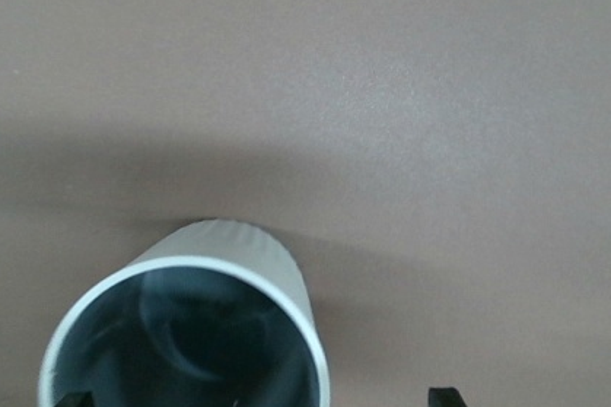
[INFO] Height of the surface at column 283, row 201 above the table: 0 centimetres
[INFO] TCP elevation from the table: 8 centimetres
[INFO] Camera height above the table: 24 centimetres
